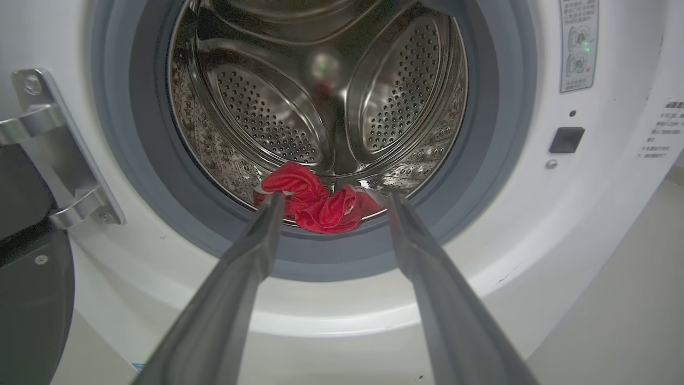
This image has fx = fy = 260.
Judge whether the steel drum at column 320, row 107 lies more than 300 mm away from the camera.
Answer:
yes
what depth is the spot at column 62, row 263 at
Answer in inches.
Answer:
8.3 in
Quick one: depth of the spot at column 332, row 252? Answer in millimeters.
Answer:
310 mm
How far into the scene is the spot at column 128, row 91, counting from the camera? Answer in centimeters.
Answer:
19.0 cm
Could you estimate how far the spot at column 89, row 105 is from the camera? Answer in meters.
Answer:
0.194 m
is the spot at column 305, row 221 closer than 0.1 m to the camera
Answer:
no
